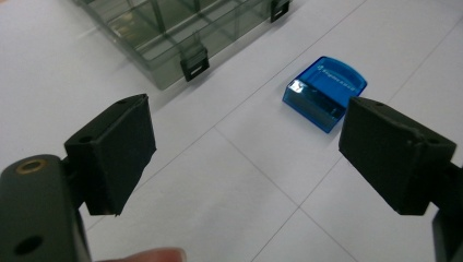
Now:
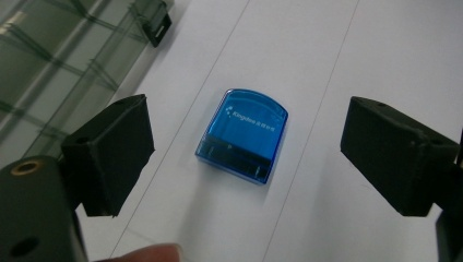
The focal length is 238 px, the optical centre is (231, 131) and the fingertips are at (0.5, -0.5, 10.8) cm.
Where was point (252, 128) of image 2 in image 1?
[335, 84]
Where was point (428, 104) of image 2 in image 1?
out of view
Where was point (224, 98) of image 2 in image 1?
[316, 61]
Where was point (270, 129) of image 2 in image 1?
[350, 88]
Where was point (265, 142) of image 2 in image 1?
[344, 96]
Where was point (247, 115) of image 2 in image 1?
[333, 74]
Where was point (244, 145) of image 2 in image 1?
[326, 92]
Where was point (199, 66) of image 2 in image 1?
[300, 43]
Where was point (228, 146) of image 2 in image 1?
[313, 90]
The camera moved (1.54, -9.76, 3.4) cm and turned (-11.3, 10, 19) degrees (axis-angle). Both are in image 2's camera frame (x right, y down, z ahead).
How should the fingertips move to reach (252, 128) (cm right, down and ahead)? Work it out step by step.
Same point in image 1: (335, 84)
Lens distortion: small
Corrected for the turn = (335, 84) rotated by (11.3, -10, -19) degrees = (266, 11)
Shift in y = 11 − 128 = -117 px
Pixels from centre = 11 − 131 = -120 px
Depth = (focal length × move down − pixels from centre × move ahead) / shift = (238 × (-9.76) − (-120) × 3.4) / (-117) = (-2322.88 − (-408)) / (-117) = -1914.88 / (-117) = 16.4 cm
Right of the camera = (x − centre x) × depth / focal length = (252 − 231) × 16.4 / 238 = 1.4 cm
Down from the camera = (y − centre y) × depth / focal length = (128 − 131) × 16.4 / 238 = -0.2 cm
From the fingertips = (right, down, depth) − fingertips = (1.4, -0.2, 16.4) − (0.5, -0.5, 10.8) = (0.9, 0.3, 5.6) cm
If I closed now, would that point be between the fingertips? no
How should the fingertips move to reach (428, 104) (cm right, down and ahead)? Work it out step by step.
Same point in image 1: out of view, so can't triangulate
Depth by eye ≈ 19.4 cm
Right of the camera ≈ 16.3 cm
Down from the camera ≈ -2.2 cm
From the fingertips = (right, down, depth) − fingertips = (16.3, -2.2, 19.4) − (0.5, -0.5, 10.8) = (15.8, -1.7, 8.6) cm
If I closed now, would that point be between the fingertips? no
